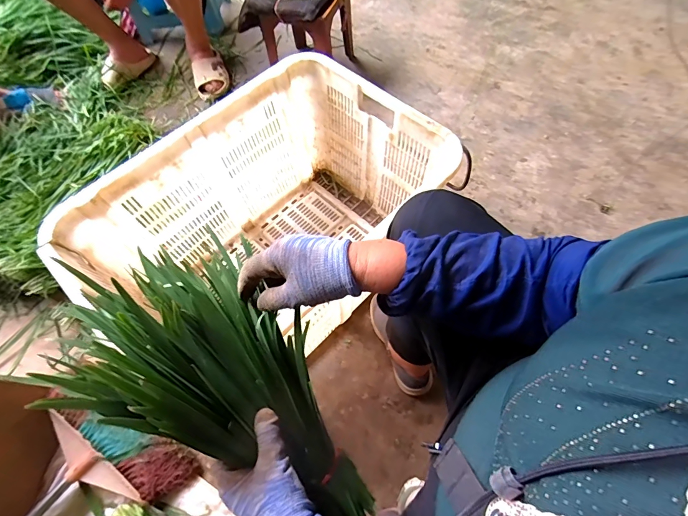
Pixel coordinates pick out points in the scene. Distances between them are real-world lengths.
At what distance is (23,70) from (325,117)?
49.13 inches

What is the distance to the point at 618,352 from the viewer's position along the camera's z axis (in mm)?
227

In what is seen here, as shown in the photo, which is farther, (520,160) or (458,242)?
(520,160)

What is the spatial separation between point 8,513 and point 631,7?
8.519 ft

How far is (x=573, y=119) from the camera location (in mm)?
1201

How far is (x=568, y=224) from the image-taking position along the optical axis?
3.332ft

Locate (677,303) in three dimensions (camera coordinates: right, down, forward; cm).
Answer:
(19.2, 2.6, 20.8)

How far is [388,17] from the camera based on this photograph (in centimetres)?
149.5

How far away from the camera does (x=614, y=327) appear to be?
23.8 centimetres

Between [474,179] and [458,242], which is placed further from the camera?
[474,179]

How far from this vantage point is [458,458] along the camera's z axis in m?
0.33

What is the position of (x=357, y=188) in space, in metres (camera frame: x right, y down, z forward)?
(0.039, -0.203, 1.055)

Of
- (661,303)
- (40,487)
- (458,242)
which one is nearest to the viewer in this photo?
(661,303)

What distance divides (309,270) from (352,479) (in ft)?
0.94

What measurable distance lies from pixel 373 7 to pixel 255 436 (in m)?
1.73

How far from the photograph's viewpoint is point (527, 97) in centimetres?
126.3

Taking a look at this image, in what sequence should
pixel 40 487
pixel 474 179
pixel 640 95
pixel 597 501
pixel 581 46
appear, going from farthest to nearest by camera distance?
pixel 581 46 → pixel 640 95 → pixel 474 179 → pixel 40 487 → pixel 597 501

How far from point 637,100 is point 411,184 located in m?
1.00

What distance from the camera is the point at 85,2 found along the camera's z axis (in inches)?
46.34

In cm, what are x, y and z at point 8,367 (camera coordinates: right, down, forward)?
(-82.4, 26.9, 88.4)

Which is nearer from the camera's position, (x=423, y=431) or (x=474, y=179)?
(x=423, y=431)

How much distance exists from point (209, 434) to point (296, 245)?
7.71 inches

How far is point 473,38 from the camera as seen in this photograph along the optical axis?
1.42m
